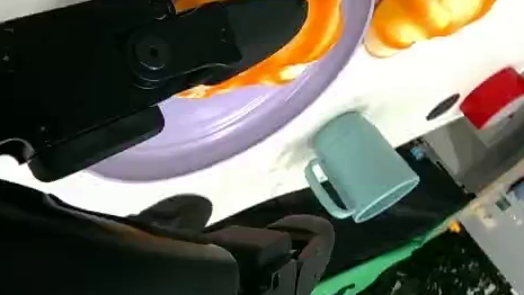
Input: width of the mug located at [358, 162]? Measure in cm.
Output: 9.6 cm
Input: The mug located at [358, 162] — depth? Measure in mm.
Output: 444 mm
